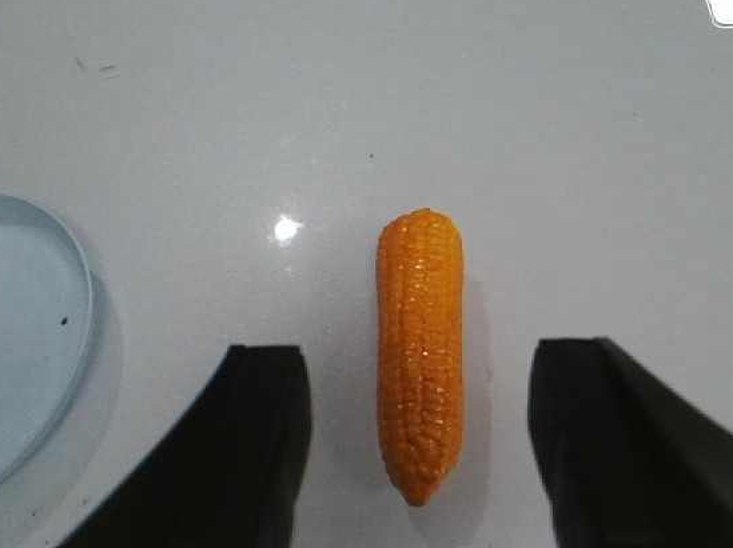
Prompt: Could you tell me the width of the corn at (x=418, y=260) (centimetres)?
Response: 3.7 cm

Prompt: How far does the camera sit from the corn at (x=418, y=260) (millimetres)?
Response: 314 mm

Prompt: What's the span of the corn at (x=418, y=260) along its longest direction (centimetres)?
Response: 13.6 cm

